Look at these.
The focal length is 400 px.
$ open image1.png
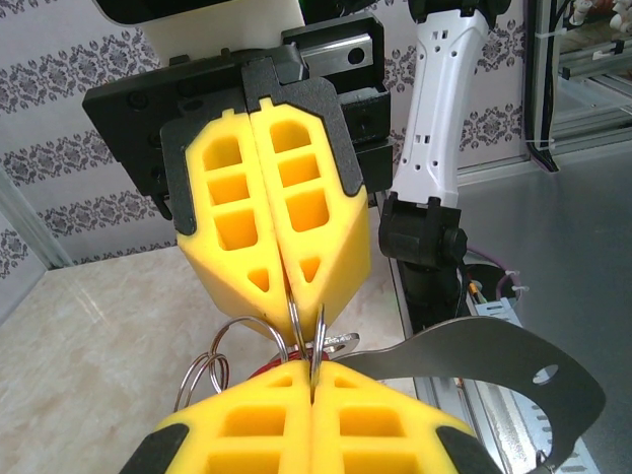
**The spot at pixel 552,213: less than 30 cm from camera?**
no

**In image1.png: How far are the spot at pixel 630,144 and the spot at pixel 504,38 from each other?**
The vector from the spot at pixel 630,144 to the spot at pixel 504,38 has a length of 29.1 cm.

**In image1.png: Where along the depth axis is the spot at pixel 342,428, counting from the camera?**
The distance between the lens and the spot at pixel 342,428 is 7.3 cm.

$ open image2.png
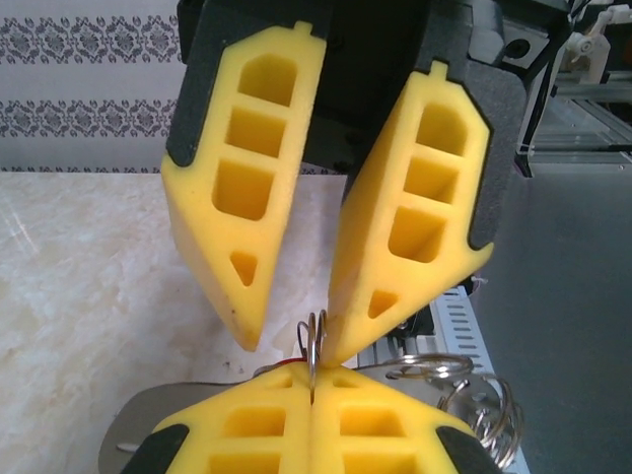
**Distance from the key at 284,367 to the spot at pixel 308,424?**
distance from the spot at pixel 308,424 to the key at 284,367 is roughly 2.2 cm

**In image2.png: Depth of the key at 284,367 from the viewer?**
Judging by eye, the key at 284,367 is 8.7 cm from the camera.

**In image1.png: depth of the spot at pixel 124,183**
The spot at pixel 124,183 sits 79.4 cm from the camera.

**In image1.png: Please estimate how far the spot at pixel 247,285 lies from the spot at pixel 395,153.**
The spot at pixel 247,285 and the spot at pixel 395,153 are 67.6 cm apart.

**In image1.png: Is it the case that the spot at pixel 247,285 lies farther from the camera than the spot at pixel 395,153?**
no

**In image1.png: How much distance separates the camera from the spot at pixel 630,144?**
The spot at pixel 630,144 sits 68.0 cm from the camera.

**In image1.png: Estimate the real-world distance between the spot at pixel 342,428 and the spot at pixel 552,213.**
From the spot at pixel 342,428 to the spot at pixel 552,213 it is 62.2 cm.

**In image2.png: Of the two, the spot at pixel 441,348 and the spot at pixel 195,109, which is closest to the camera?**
Of the spot at pixel 195,109 and the spot at pixel 441,348, the one nearer the lens is the spot at pixel 195,109.

